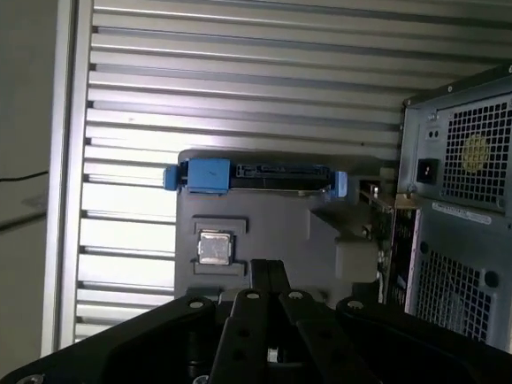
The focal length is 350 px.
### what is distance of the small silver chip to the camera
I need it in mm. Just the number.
363

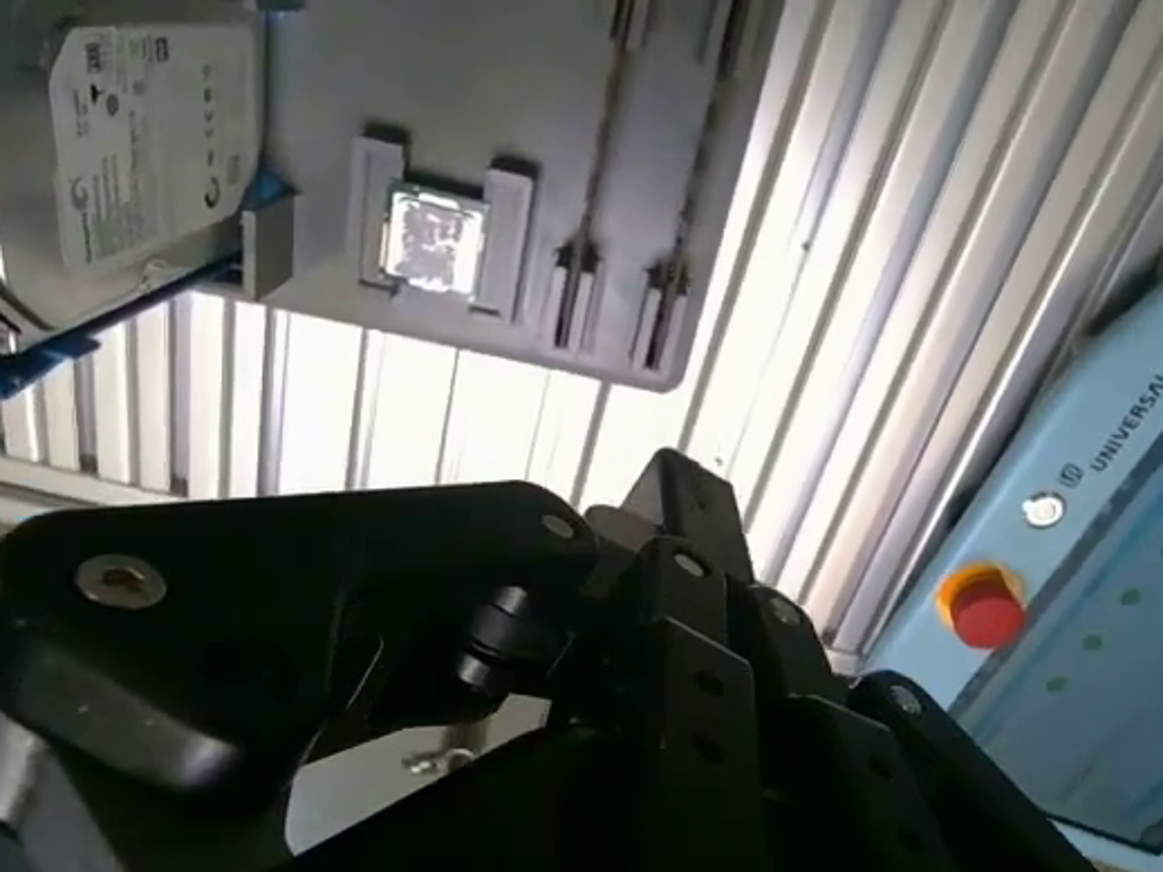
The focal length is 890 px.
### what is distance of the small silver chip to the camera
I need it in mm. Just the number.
327

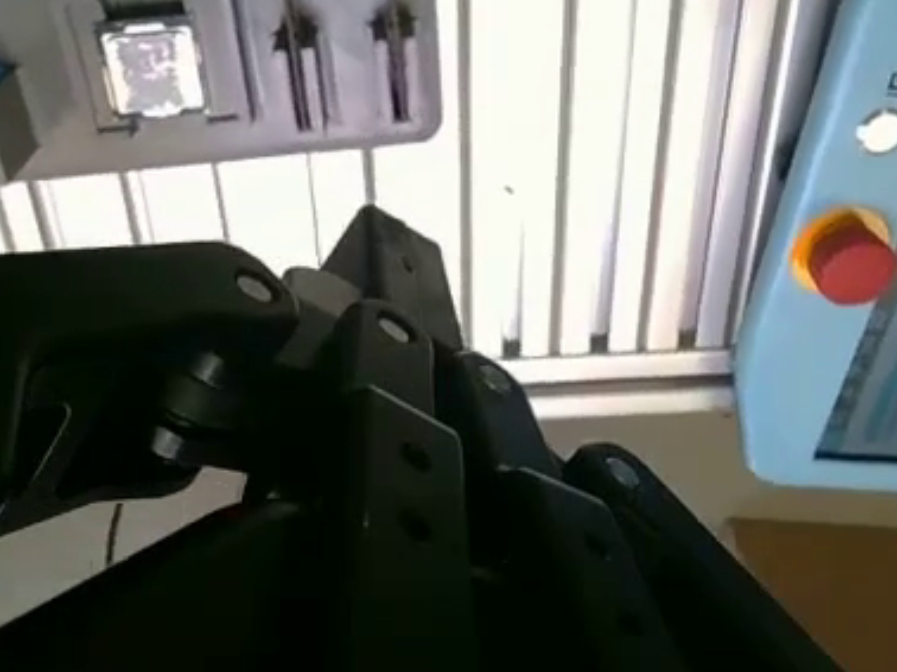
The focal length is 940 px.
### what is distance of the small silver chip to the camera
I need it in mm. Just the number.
344

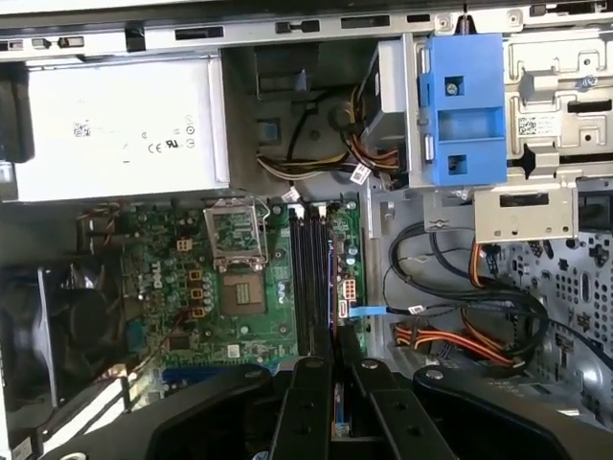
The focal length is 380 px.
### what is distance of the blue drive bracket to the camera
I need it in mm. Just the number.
208

